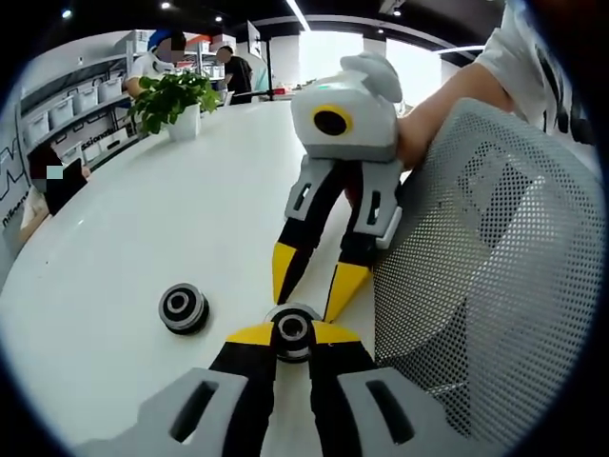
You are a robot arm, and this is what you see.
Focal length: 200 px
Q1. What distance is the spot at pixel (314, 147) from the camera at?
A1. ~15.1 cm.

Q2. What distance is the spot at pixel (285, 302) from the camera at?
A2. ~15.8 cm.

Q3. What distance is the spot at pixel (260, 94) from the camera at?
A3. ~160.6 cm.

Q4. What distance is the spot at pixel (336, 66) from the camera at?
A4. ~371.9 cm.

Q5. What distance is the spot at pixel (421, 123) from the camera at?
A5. ~16.0 cm.

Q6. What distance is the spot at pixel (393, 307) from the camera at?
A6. ~14.2 cm.

